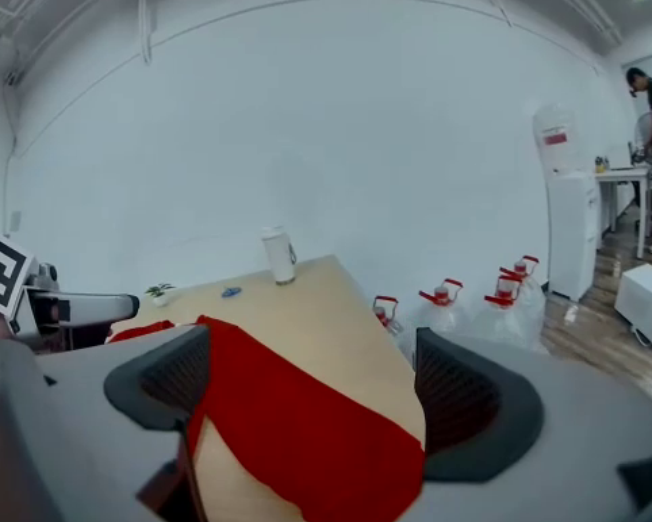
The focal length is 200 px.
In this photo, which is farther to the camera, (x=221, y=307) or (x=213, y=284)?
(x=213, y=284)

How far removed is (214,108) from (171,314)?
87.9 centimetres

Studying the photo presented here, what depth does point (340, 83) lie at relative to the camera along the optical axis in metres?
0.730

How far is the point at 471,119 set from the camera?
84.2 cm

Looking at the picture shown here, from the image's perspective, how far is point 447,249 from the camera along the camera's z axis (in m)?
0.988

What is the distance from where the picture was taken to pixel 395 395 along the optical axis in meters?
0.222

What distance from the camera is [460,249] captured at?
1001mm

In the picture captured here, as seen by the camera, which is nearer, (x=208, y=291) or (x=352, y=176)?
(x=208, y=291)

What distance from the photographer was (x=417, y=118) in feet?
2.665

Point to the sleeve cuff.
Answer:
(330,452)

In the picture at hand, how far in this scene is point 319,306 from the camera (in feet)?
1.602

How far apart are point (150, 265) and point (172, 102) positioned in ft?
2.711

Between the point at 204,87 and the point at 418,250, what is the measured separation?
129.8cm

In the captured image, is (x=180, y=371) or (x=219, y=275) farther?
(x=219, y=275)

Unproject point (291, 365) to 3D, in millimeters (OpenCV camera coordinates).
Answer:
(-49, 159, 295)

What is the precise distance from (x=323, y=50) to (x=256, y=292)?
3.681ft

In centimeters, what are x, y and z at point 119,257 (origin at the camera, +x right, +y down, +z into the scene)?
(-108.1, 2.2, 78.2)

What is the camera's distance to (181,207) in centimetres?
77.6
